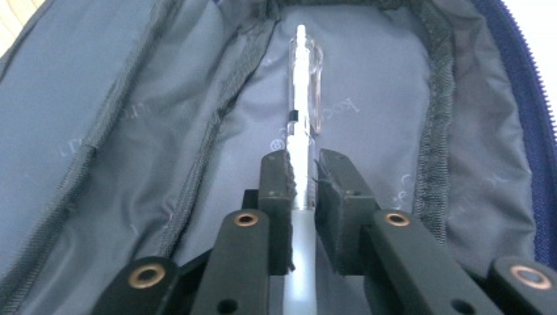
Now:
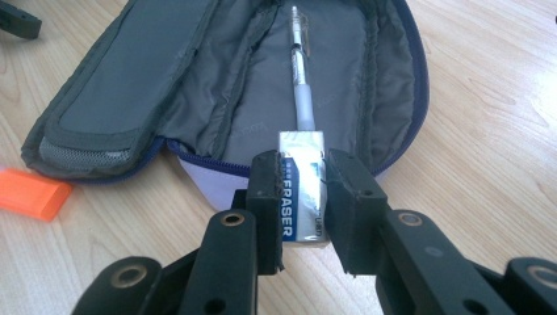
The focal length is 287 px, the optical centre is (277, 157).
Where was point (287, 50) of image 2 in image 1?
[281, 114]
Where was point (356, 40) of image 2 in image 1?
[409, 102]
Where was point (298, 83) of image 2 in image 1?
[295, 199]
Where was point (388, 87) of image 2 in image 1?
[471, 223]
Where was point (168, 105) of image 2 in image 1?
[32, 268]
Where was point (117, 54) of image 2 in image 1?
out of view
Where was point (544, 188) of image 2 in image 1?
out of view
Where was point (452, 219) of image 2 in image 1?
out of view
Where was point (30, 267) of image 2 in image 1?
out of view
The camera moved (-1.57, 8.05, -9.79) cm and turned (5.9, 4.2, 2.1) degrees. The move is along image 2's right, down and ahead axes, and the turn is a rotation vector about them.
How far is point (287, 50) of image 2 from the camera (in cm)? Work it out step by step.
Match in image 1: (281, 114)
Lens distortion: small
With the camera's turn undone = (281, 114) rotated by (-5.9, -4.2, -2.1) degrees = (259, 144)
Parallax in y = 144 - 50 = 94 px
Pixels from centre = 144 - 157 = -13 px
Depth = (focal length * move down - pixels from centre * move ahead) / parallax = (287 * 8.05 - (-13) * (-9.79)) / 94 = (2310.35 - 127.27) / 94 = 2183.08 / 94 = 23.2 cm
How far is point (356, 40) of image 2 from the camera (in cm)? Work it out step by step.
Match in image 1: (409, 102)
Lens distortion: small
With the camera's turn undone = (409, 102) rotated by (-5.9, -4.2, -2.1) degrees = (381, 129)
Parallax in y = 129 - 40 = 89 px
Pixels from centre = 129 - 157 = -28 px
Depth = (focal length * move down - pixels from centre * move ahead) / parallax = (287 * 8.05 - (-28) * (-9.79)) / 89 = (2310.35 - 274.12) / 89 = 2036.23 / 89 = 22.9 cm
